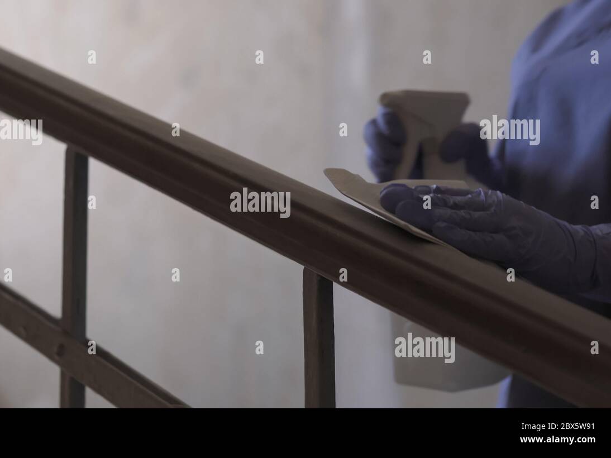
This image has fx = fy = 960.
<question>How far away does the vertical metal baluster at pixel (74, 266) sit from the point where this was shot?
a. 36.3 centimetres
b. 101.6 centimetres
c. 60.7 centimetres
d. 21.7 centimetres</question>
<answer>b. 101.6 centimetres</answer>
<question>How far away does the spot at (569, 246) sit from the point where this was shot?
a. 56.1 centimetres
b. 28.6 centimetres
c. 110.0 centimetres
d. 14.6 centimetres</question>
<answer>c. 110.0 centimetres</answer>
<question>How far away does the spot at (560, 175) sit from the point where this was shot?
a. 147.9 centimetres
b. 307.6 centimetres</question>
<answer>a. 147.9 centimetres</answer>
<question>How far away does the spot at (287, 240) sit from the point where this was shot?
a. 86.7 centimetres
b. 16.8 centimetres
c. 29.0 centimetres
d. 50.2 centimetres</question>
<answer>a. 86.7 centimetres</answer>
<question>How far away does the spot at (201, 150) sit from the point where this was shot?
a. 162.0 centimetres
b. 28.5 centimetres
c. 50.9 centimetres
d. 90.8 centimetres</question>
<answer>d. 90.8 centimetres</answer>
